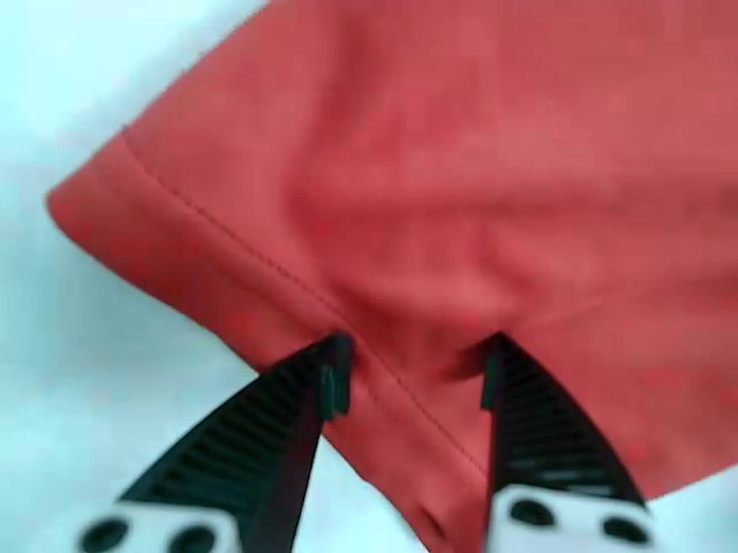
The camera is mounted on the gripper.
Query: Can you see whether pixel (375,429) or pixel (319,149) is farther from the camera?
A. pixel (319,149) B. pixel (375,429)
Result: B
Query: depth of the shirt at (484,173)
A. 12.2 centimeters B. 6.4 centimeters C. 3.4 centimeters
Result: A
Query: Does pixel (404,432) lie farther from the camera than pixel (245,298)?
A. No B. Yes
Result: B
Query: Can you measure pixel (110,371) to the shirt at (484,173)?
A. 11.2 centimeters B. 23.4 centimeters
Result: A
